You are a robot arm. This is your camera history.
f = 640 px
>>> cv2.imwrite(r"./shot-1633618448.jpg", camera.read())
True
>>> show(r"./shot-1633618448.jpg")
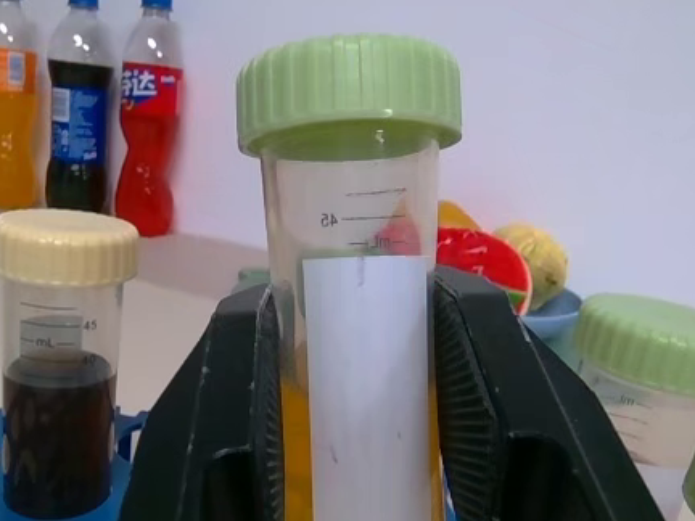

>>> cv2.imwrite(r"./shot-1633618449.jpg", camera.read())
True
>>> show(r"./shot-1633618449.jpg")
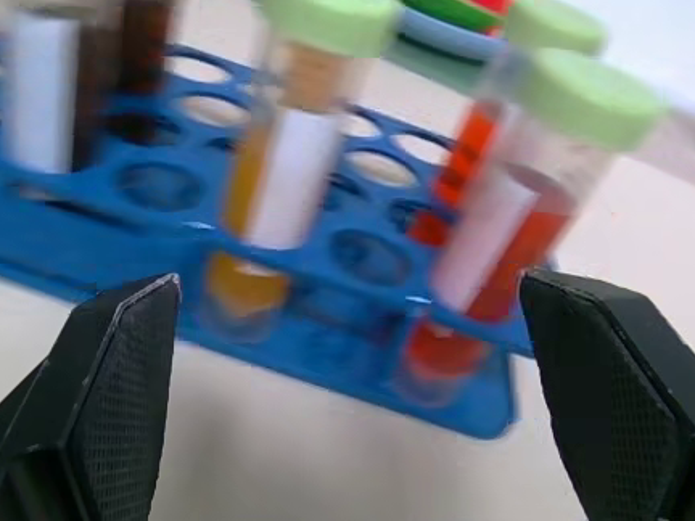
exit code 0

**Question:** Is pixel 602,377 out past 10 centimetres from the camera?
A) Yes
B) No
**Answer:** B

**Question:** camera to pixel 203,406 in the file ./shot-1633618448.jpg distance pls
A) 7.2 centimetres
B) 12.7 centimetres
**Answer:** A

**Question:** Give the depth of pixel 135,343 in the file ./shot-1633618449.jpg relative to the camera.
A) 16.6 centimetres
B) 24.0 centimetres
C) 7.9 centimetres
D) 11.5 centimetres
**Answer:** C

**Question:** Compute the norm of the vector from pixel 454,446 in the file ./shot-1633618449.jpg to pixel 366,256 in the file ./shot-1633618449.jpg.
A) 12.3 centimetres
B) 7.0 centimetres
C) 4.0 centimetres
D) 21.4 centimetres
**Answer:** B

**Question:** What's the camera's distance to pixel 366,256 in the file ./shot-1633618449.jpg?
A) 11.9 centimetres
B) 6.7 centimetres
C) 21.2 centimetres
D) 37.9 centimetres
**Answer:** C

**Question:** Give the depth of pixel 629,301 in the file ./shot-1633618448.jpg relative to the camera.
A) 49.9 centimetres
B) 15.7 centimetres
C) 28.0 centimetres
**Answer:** B

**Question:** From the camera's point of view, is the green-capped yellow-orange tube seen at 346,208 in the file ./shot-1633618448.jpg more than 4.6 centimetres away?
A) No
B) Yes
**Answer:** B

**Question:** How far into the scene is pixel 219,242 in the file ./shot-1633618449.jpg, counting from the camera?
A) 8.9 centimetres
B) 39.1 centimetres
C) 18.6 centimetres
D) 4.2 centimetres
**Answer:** C

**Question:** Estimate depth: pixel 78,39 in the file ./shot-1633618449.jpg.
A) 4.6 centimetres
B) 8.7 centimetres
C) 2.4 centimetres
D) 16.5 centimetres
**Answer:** D

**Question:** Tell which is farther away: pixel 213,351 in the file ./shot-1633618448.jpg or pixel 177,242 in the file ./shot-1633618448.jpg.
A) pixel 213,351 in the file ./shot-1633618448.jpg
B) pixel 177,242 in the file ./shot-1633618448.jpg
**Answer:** B

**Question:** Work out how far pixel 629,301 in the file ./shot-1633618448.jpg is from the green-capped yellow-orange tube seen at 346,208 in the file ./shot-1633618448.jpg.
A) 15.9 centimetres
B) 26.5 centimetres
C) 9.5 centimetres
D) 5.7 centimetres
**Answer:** C

